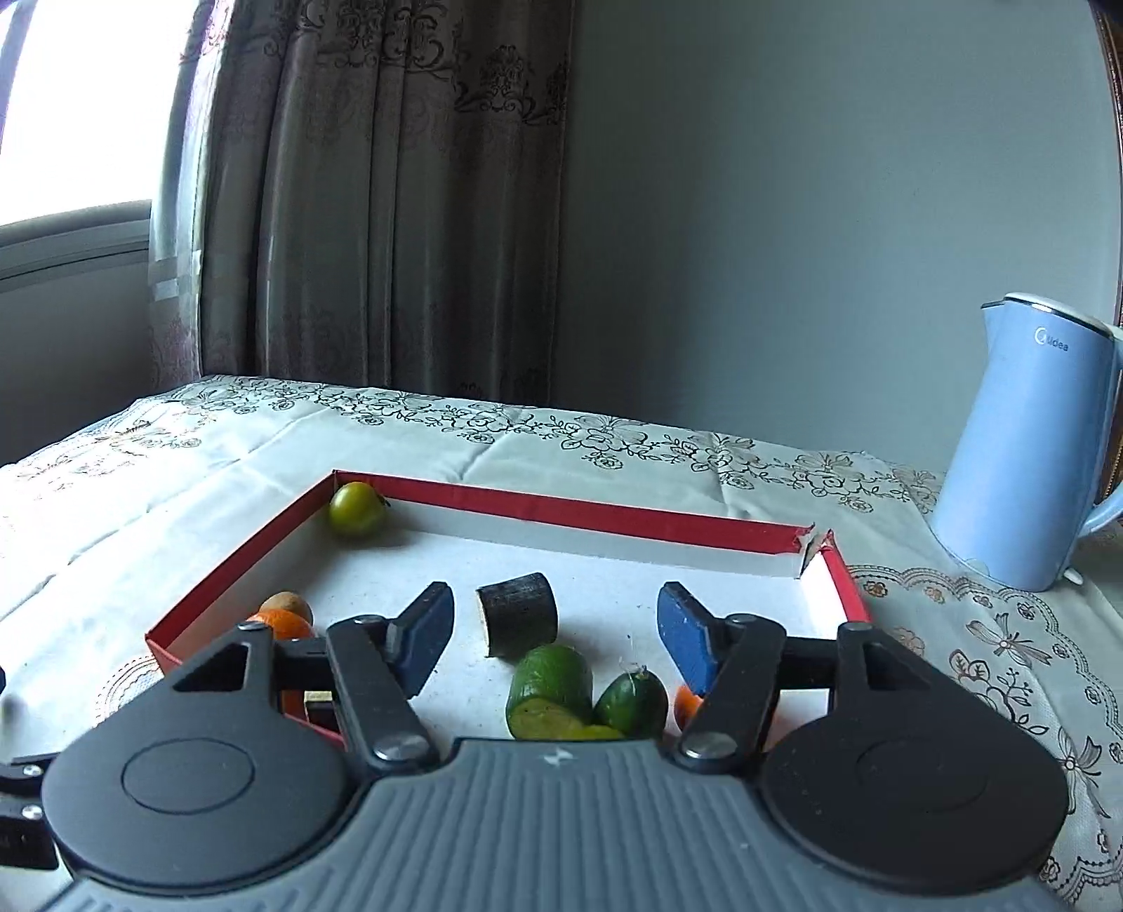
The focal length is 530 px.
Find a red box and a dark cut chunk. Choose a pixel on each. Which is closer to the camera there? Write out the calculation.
Red box: at (560, 507), depth ~ 31.7 cm
Dark cut chunk: at (518, 614), depth ~ 22.2 cm
Depths: 22.2 < 31.7
Closer to the camera: dark cut chunk
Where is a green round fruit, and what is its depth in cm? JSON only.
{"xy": [356, 509], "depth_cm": 30.3}
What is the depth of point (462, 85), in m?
0.906
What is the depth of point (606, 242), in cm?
113.7
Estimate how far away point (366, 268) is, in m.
0.821
